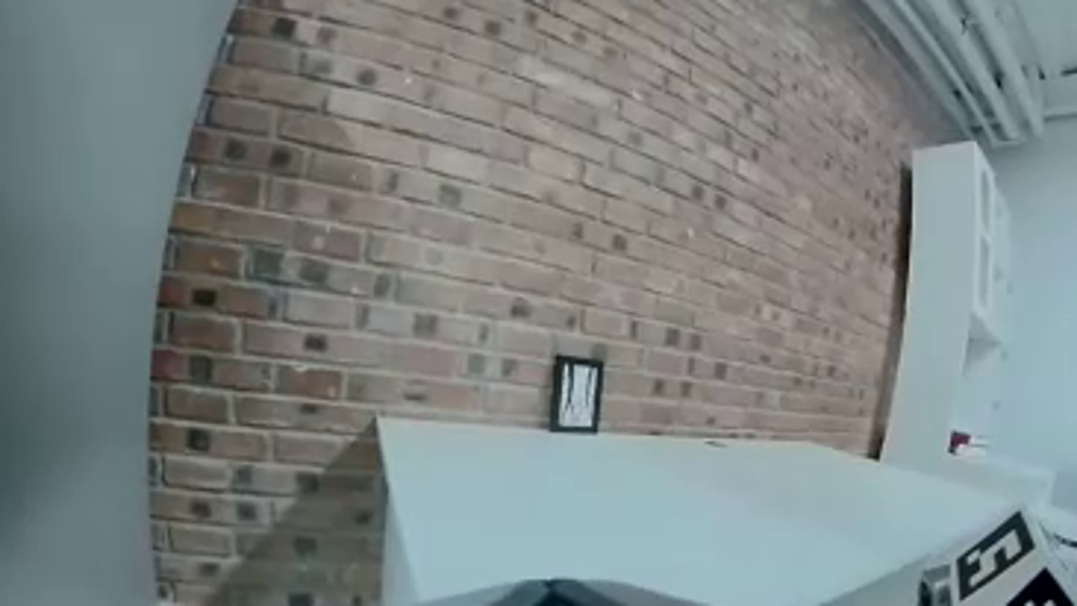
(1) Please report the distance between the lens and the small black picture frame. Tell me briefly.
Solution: Estimated at 0.885 m.
